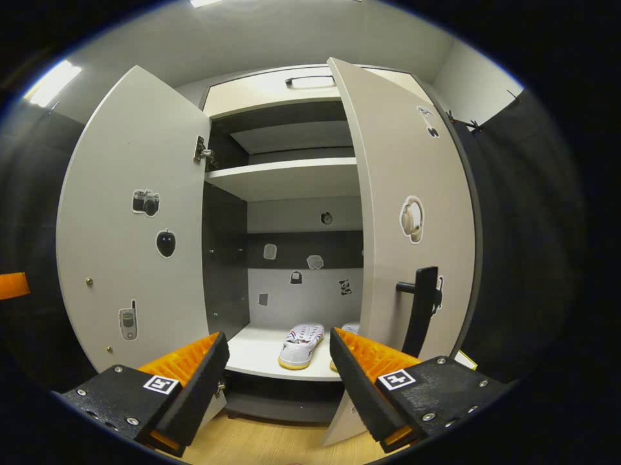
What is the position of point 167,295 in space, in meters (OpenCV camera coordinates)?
(-0.211, 0.109, 0.245)

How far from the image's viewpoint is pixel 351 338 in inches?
5.03

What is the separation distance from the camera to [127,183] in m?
0.170

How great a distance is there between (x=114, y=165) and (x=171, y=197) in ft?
0.393

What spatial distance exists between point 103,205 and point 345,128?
0.503 meters

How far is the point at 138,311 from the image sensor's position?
0.182 metres

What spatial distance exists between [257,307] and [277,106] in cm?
64.1

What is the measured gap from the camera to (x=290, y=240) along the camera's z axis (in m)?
0.621

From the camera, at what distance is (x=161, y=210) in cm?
24.0

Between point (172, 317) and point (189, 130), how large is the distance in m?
0.369

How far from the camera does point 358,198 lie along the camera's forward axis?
0.614 m

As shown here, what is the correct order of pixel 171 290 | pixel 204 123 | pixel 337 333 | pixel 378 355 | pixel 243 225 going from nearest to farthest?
pixel 378 355 → pixel 337 333 → pixel 171 290 → pixel 204 123 → pixel 243 225

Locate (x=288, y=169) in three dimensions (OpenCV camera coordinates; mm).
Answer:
(-35, -123, 341)

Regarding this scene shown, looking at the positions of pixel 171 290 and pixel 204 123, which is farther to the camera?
pixel 204 123

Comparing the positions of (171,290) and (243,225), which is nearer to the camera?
(171,290)

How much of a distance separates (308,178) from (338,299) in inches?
16.43

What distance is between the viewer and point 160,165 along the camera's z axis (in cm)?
22.8

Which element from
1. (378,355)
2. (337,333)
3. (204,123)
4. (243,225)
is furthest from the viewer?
(243,225)

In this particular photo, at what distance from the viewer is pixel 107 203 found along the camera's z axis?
143mm

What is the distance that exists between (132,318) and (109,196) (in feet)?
0.582

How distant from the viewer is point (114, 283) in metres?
0.150

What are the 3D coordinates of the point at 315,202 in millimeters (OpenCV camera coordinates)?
(18, -103, 623)

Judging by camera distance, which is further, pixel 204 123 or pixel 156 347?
pixel 204 123
